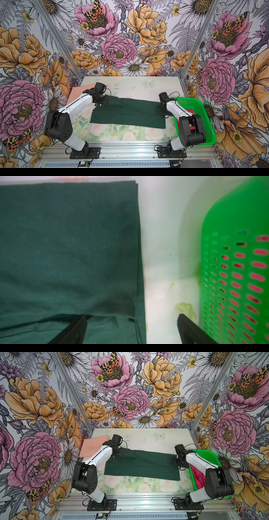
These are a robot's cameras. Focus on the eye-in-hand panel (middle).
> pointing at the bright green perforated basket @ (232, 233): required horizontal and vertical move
Right 0.078m, up 0.074m.
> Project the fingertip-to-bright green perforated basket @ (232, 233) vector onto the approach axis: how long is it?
0.013m.
